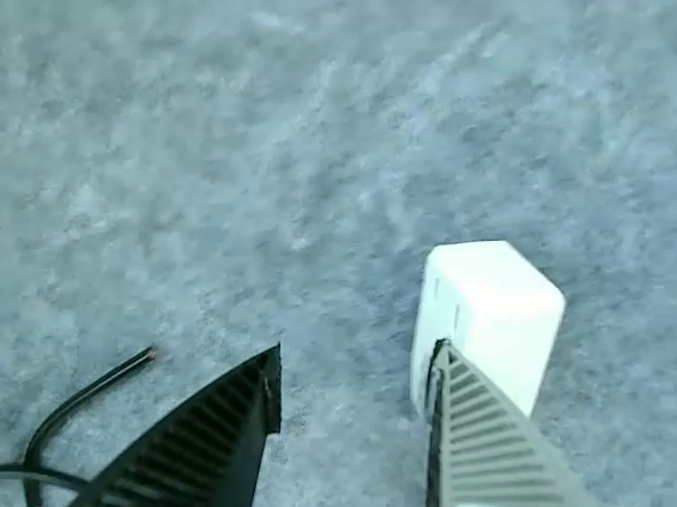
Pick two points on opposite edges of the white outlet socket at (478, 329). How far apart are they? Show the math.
Real size ~ 3.4 cm
Edges: (415, 320), (554, 341)
Size in pixels = sqrt((554 - 415)**2 + (341 - 320)**2) = 141 px
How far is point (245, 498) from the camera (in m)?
0.11
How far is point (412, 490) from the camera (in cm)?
16.9
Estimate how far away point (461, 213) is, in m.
0.14
